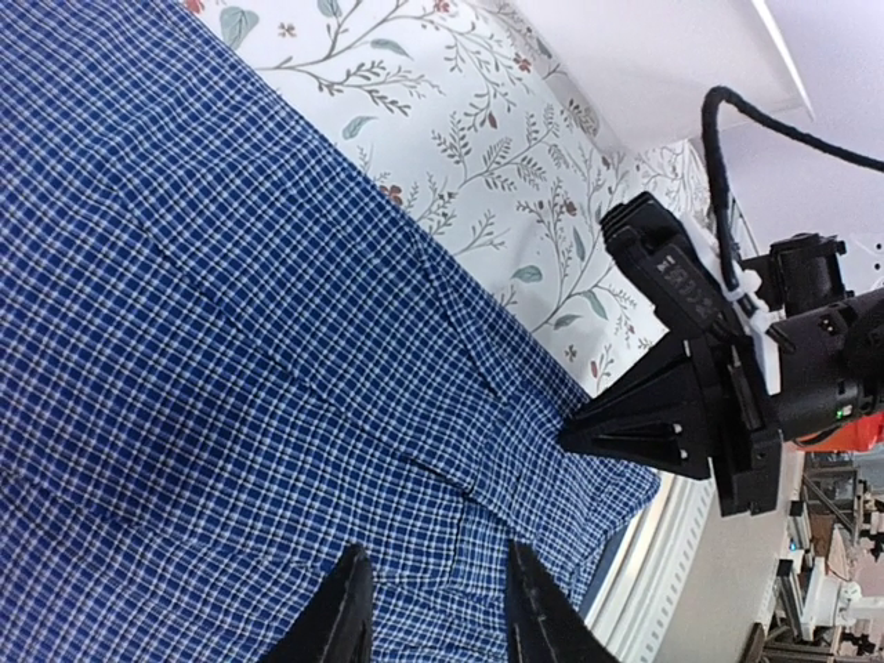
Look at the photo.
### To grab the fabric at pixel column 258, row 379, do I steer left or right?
left

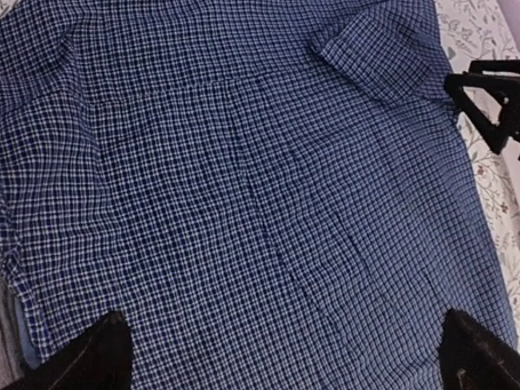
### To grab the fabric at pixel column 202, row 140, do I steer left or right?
left

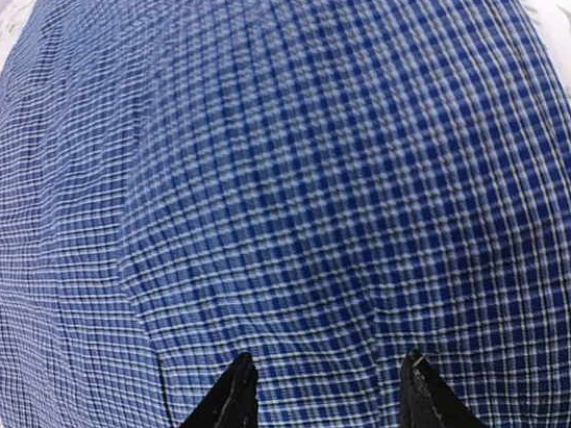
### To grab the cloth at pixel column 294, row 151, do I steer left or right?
left

